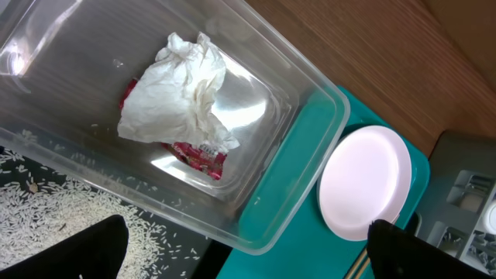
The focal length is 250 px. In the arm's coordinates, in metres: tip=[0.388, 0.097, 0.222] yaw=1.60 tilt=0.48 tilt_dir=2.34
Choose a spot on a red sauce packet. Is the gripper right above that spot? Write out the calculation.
Red sauce packet: at (202, 158)
Where the gripper would land: (186, 149)
Offset right in the image: about 0.017 m
Offset up in the image: about -0.011 m
Image right, in the arm's axes = (cos(yaw), sin(yaw)) = (cos(1.60), sin(1.60)) = (-0.029, 1.000)
Image up, in the arm's axes = (-sin(yaw), cos(yaw)) = (-1.000, -0.029)
Move = offset right * image right + offset up * image up = 0.017 * (-0.029, 1.000) + (-0.011) * (-1.000, -0.029) = (0.011, 0.017) m
New position = tip + move = (0.388, 0.097) + (0.011, 0.017) = (0.399, 0.114) m
Length of the move = sqrt(0.011^2 + 0.017^2) = 0.02025 m
Lined up (within 0.02 m)? 0.02025 >= 0.02, so no
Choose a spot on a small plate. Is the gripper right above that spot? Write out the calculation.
Small plate: at (366, 179)
Where the gripper would land: (186, 149)
Offset right in the image: about 0.293 m
Offset up in the image: about -0.075 m
Image right, in the arm's axes = (cos(yaw), sin(yaw)) = (cos(1.60), sin(1.60)) = (-0.029, 1.000)
Image up, in the arm's axes = (-sin(yaw), cos(yaw)) = (-1.000, -0.029)
Move = offset right * image right + offset up * image up = 0.293 * (-0.029, 1.000) + (-0.075) * (-1.000, -0.029) = (0.067, 0.295) m
New position = tip + move = (0.388, 0.097) + (0.067, 0.295) = (0.455, 0.392) m
Length of the move = sqrt(0.067^2 + 0.295^2) = 0.303 m
Lined up (within 0.02 m)? 0.303 >= 0.02, so no
